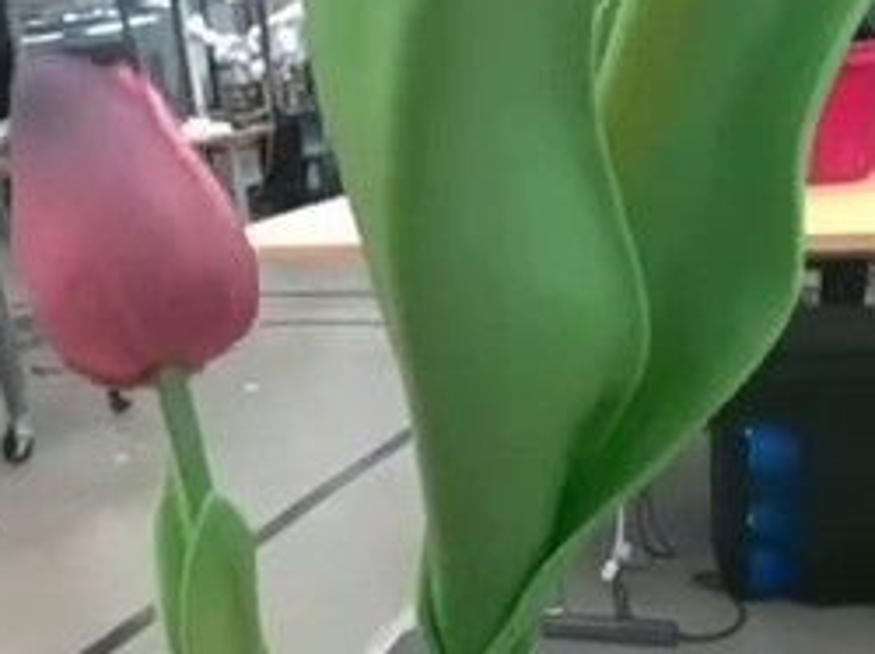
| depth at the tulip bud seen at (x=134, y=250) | 15 centimetres |
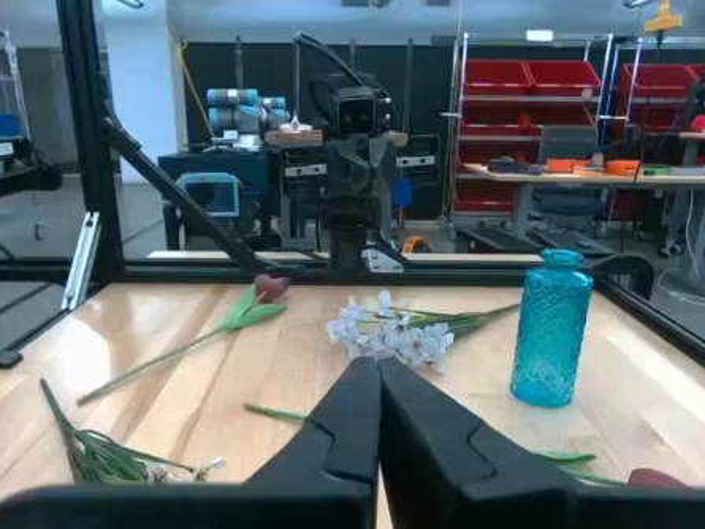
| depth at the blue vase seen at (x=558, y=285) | 42 centimetres |
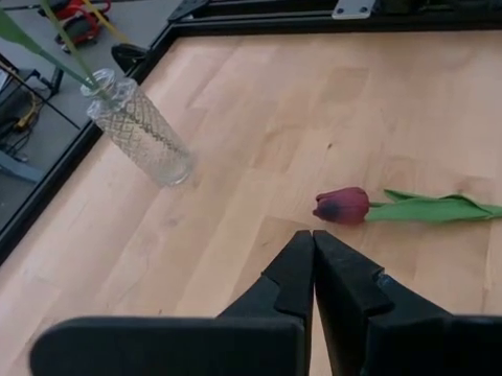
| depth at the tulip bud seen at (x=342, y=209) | 28 centimetres |
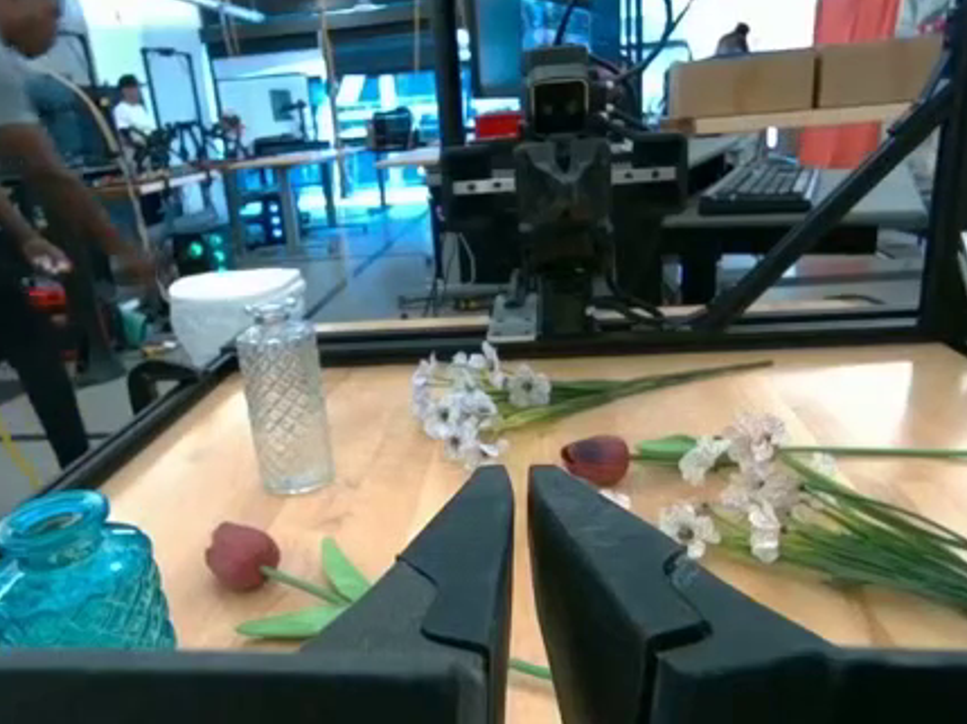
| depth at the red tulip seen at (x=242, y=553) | 41 centimetres |
